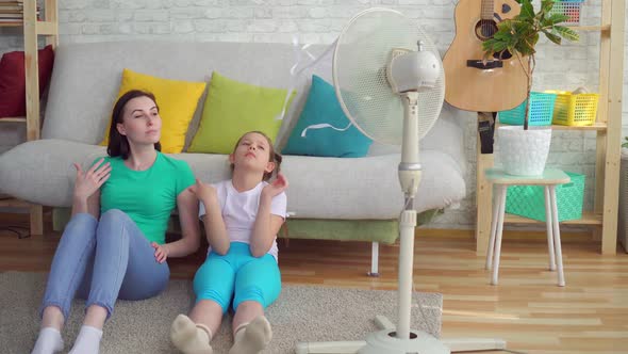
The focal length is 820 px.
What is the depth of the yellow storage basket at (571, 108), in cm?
371.1
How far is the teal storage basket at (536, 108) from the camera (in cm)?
368.0
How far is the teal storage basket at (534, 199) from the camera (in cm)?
376.2
